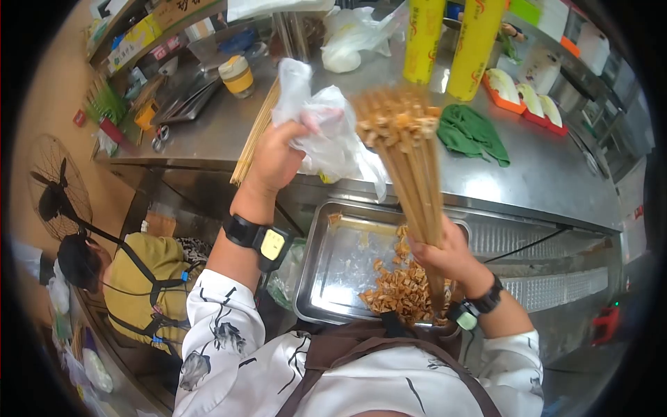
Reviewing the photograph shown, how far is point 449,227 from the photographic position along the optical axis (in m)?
0.263

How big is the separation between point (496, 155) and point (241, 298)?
1.889 ft

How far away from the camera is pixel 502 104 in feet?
1.449

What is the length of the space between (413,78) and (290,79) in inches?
17.77

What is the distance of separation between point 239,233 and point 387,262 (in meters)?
0.347

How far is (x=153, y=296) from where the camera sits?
1.233ft

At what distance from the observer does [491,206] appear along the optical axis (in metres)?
0.383

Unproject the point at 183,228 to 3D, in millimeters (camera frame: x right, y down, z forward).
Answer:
(-1096, 194, 1245)

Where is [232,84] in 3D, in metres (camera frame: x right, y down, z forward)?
(-0.285, -0.324, 0.476)

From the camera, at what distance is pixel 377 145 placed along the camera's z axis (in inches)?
8.08

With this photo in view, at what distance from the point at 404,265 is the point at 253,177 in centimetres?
38.7

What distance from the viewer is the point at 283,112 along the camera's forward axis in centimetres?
23.3

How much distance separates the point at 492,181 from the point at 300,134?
397 millimetres

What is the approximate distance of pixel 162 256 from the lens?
491mm

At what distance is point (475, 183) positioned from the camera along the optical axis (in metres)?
0.372

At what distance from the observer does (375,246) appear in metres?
0.504

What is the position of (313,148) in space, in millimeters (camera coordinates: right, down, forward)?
(-29, -69, 270)
